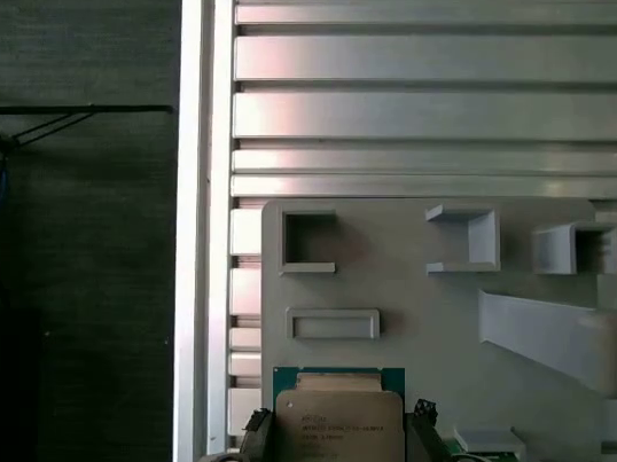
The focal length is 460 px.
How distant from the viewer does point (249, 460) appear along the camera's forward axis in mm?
112

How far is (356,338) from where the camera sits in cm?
29.0

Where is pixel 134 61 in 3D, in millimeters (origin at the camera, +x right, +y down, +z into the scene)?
(-456, -446, 1209)

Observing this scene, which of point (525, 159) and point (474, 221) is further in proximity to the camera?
point (525, 159)

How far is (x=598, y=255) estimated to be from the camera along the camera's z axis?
26.5 cm

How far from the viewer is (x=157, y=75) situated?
3.944ft

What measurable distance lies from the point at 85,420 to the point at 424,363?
3.694 ft

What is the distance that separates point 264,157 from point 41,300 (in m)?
1.101

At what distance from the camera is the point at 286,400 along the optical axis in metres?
0.150

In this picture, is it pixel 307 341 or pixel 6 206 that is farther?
pixel 6 206

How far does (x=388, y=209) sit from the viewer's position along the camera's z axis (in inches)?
11.73

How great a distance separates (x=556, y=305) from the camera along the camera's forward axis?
0.197 metres

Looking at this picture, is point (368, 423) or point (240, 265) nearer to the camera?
point (368, 423)

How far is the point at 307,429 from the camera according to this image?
0.490ft

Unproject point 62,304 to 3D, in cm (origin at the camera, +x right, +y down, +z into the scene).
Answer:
(-63.3, 18.9, 116.0)

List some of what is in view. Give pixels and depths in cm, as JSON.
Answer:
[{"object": "cpu", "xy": [340, 439], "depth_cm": 14.9}]

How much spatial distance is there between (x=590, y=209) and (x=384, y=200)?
13.5cm

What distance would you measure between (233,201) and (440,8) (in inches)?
7.60
